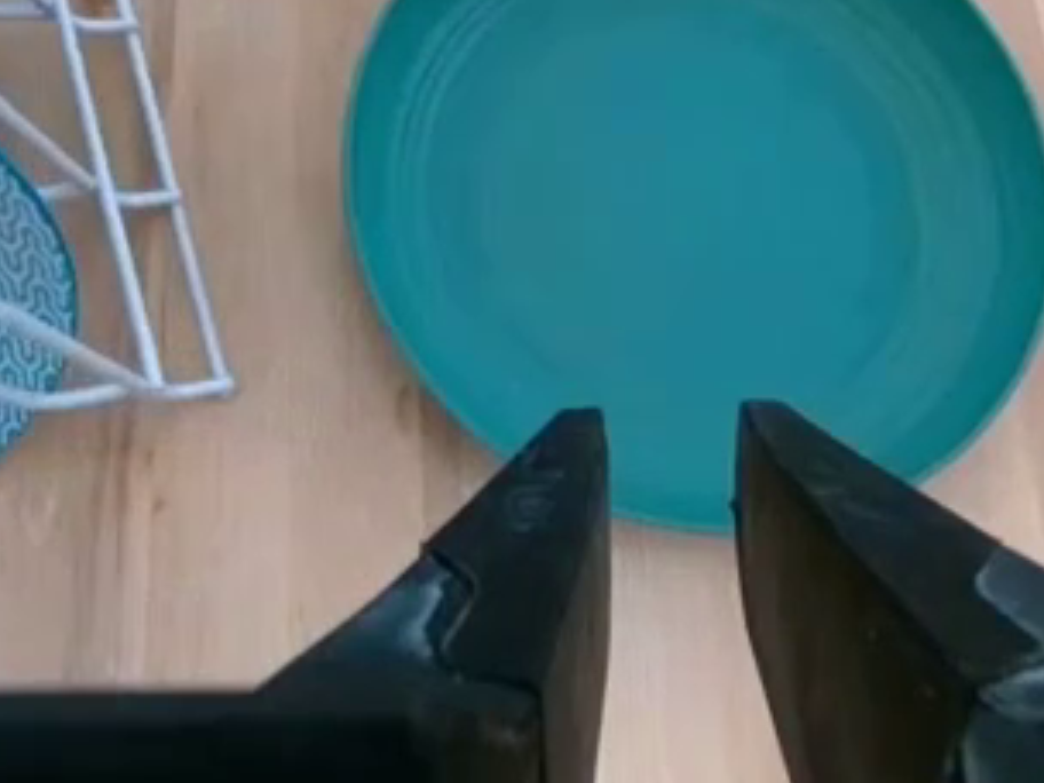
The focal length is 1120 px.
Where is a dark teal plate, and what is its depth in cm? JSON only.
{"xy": [698, 163], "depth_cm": 42.0}
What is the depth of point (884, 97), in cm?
43.2
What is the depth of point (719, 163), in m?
0.42
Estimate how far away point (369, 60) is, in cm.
38.3
